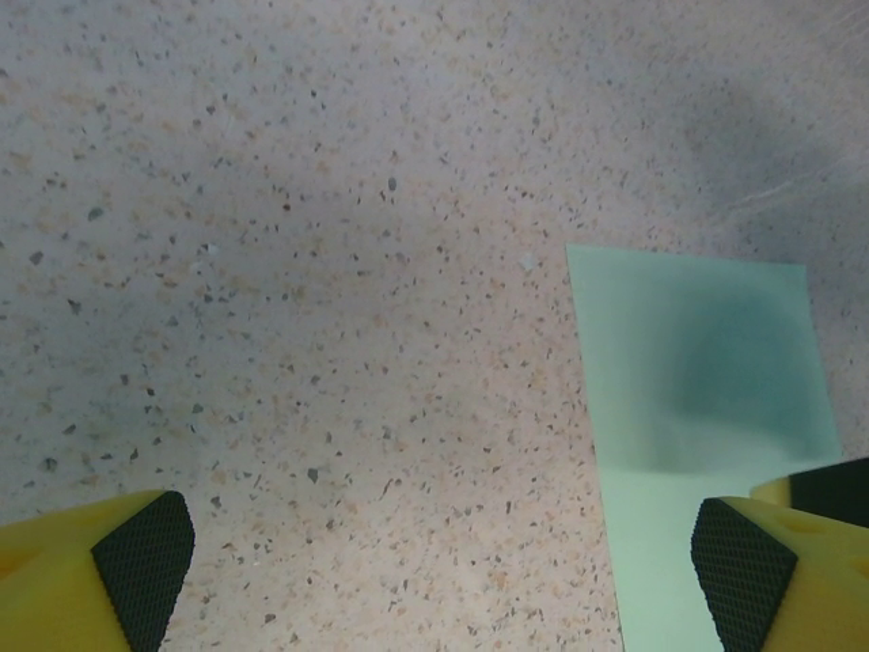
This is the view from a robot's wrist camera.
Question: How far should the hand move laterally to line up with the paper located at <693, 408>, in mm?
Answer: Right 119mm.

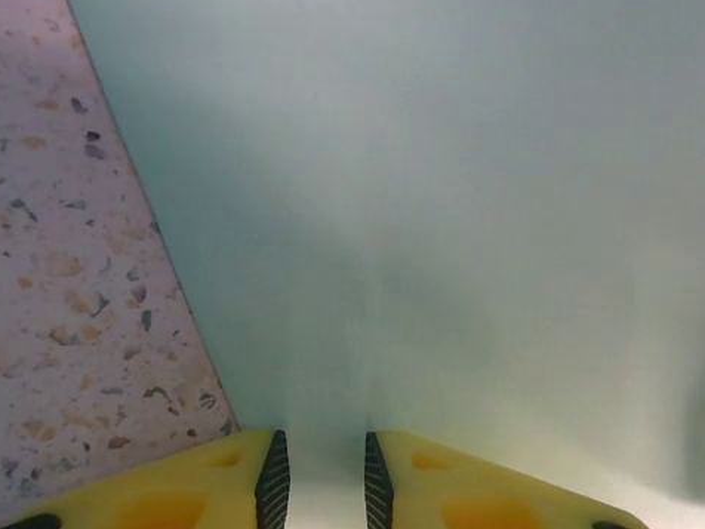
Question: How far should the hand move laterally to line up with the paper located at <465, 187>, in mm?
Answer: Right 23mm.

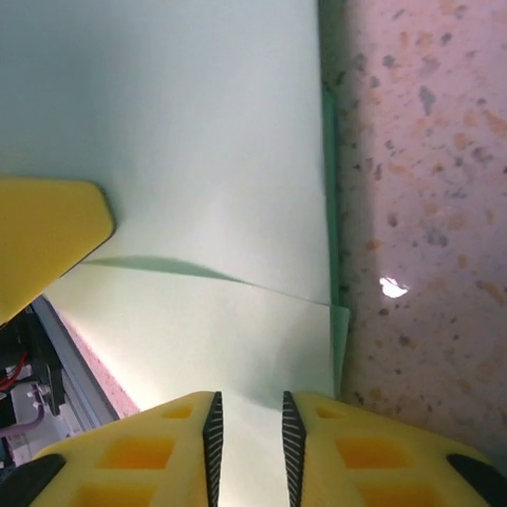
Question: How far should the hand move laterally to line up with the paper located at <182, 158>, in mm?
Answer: Left 18mm.

